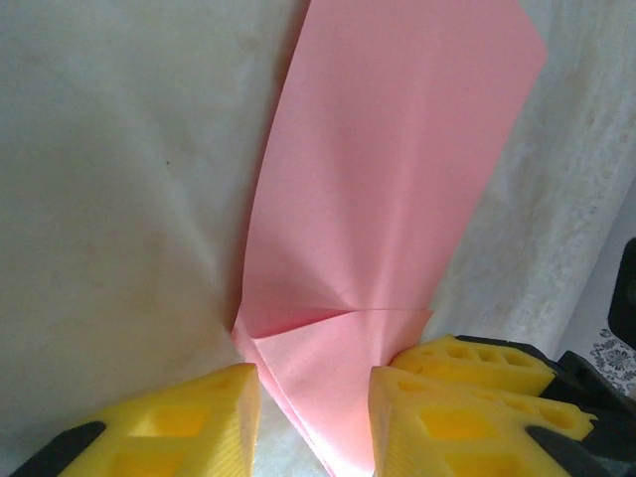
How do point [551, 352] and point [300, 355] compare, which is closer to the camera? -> point [300, 355]
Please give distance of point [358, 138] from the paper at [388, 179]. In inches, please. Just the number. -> 0.8
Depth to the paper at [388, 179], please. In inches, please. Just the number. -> 4.4
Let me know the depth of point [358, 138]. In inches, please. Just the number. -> 3.8
